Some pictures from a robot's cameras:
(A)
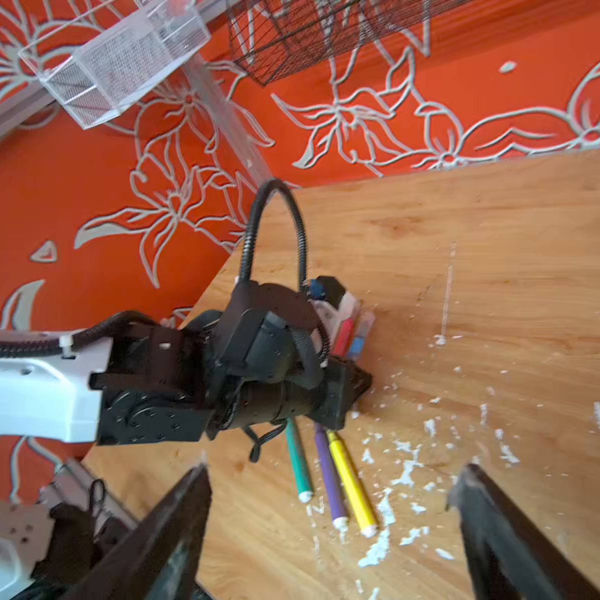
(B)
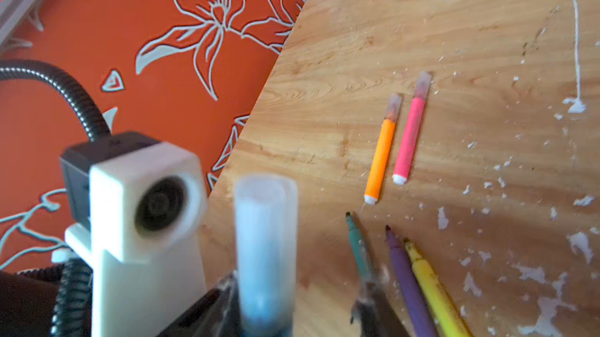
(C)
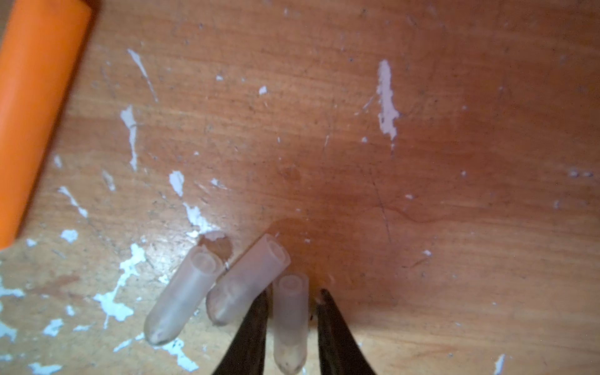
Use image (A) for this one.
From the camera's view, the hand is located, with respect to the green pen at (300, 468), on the right.
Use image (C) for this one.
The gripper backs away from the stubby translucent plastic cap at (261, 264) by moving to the right.
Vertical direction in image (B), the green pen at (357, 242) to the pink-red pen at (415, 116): up.
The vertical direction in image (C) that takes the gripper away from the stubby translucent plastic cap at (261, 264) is down.
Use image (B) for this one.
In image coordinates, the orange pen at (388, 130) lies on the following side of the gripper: right.
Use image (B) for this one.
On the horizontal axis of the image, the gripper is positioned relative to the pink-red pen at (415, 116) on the left.
